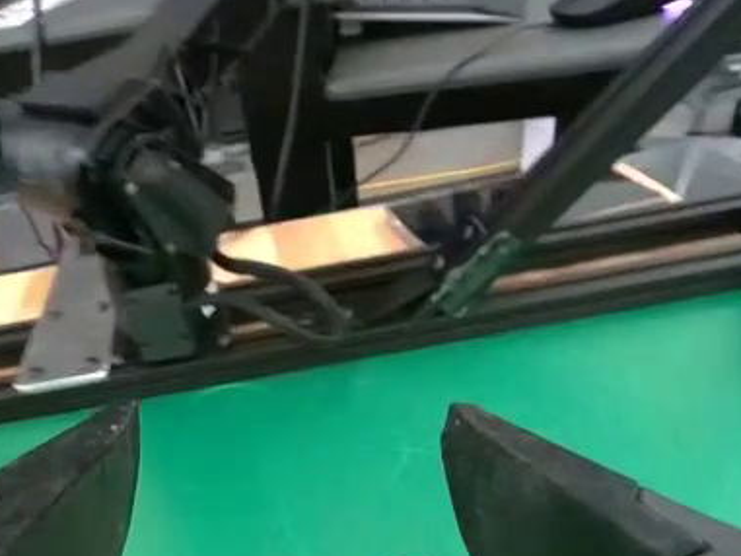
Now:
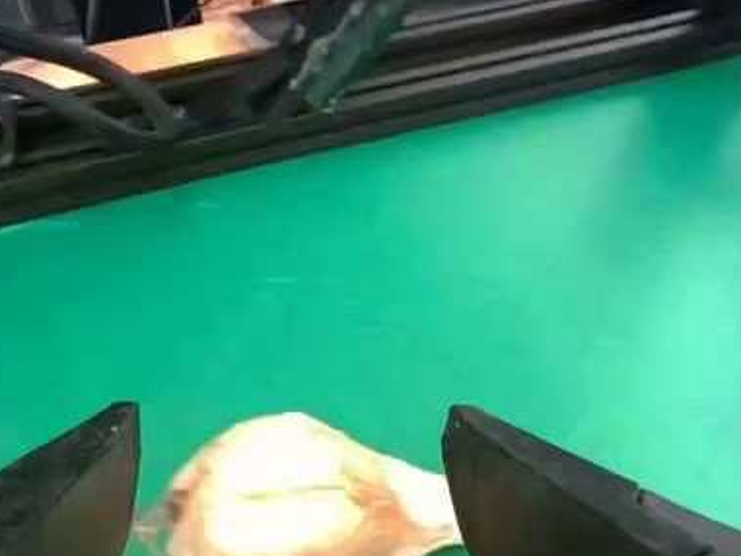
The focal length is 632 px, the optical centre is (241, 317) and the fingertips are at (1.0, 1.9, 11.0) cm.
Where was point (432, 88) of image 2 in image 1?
[554, 296]
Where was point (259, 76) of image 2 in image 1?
[408, 292]
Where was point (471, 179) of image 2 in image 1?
[591, 368]
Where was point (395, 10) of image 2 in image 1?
[514, 249]
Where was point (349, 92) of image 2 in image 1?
[482, 296]
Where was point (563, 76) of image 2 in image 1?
[674, 284]
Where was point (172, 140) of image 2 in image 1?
[342, 341]
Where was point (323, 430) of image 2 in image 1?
out of view
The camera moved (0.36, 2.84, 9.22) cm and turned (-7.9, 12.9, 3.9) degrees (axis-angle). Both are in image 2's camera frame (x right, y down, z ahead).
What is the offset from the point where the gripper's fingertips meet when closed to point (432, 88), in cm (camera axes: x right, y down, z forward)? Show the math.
In image 1: (554, 296)
Lens distortion: small
Corrected for the turn = (554, 296) rotated by (7.9, -12.9, -3.9) degrees = (391, 197)
Disparity in y = 197 - 88 = 109 px
Pixels from centre = 197 - 317 = -120 px
Depth = (focal length * move down - pixels from centre * move ahead) / disparity = (632 * 2.84 - (-120) * 9.22) / 109 = (1794.88 - (-1106.4)) / 109 = 2901.28 / 109 = 26.6 cm
Right of the camera = (x - centre x) * depth / focal length = (432 - 241) * 26.6 / 632 = 8.0 cm
Down from the camera = (y - centre y) * depth / focal length = (88 - 317) * 26.6 / 632 = -9.6 cm
From the fingertips = (right, down, depth) - fingertips = (8.0, -9.6, 26.6) - (1.0, 1.9, 11.0) = (7.0, -11.5, 15.6) cm
Would closing now pinch that exact spot? no
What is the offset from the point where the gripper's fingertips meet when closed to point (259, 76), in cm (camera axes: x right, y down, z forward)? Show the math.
In image 1: (408, 292)
Lens distortion: small
Corrected for the turn = (408, 292) rotated by (7.9, -12.9, -3.9) degrees = (258, 199)
Disparity in y = 199 - 76 = 123 px
Pixels from centre = 199 - 317 = -118 px
Depth = (focal length * move down - pixels from centre * move ahead) / disparity = (632 * 2.84 - (-118) * 9.22) / 123 = (1794.88 - (-1087.96)) / 123 = 2882.84 / 123 = 23.4 cm
Right of the camera = (x - centre x) * depth / focal length = (259 - 241) * 23.4 / 632 = 0.7 cm
Down from the camera = (y - centre y) * depth / focal length = (76 - 317) * 23.4 / 632 = -8.9 cm
From the fingertips = (right, down, depth) - fingertips = (0.7, -8.9, 23.4) - (1.0, 1.9, 11.0) = (-0.3, -10.8, 12.4) cm
Would closing now pinch that exact spot? no
